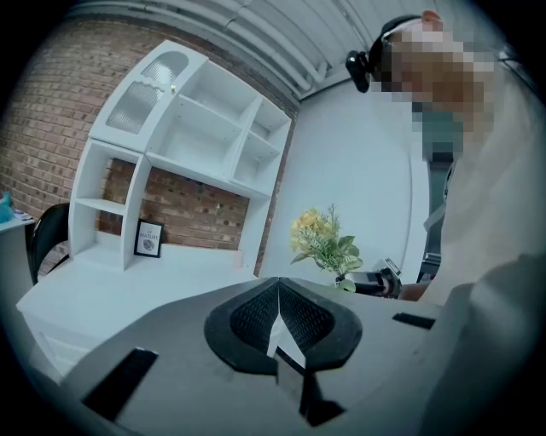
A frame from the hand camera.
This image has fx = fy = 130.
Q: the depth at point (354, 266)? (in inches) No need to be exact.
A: 9
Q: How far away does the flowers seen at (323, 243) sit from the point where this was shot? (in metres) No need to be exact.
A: 0.23
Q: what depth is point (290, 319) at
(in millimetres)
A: 88
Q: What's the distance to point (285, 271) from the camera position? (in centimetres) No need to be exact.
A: 100
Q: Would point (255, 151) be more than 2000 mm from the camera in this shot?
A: nope
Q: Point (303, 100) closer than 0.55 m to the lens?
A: nope
